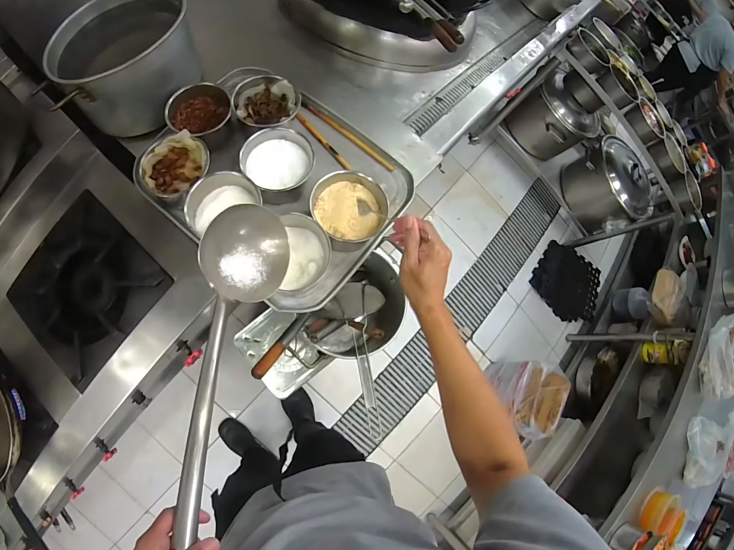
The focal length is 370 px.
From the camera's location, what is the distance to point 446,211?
63.62 inches

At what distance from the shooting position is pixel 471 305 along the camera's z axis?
157.0 cm

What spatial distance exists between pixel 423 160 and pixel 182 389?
115.4cm

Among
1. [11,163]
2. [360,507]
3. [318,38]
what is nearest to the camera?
[360,507]

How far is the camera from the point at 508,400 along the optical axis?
4.228ft

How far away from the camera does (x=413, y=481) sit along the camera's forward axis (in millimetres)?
1352

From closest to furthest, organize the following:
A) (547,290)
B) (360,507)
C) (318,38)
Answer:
(360,507) < (318,38) < (547,290)

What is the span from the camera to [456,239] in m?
1.618

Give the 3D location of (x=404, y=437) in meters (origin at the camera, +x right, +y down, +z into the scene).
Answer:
(0.167, 0.646, 1.384)

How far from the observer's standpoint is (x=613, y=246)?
1870 millimetres

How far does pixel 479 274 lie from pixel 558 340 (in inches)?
21.65

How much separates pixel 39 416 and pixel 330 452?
0.623m

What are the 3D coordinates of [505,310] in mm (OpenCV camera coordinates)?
(634, 142, 1585)

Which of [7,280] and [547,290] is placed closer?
[7,280]

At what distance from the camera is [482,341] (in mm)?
1549

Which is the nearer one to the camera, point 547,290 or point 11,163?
point 11,163

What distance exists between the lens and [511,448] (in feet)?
1.212

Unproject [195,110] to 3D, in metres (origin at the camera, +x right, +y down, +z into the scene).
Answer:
(-0.301, -0.321, 0.588)

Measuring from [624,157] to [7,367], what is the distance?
7.016ft

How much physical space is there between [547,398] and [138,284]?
4.498 feet

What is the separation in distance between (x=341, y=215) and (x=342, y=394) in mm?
975

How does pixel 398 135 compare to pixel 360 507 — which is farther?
pixel 398 135

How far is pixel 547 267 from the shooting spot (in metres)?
1.631
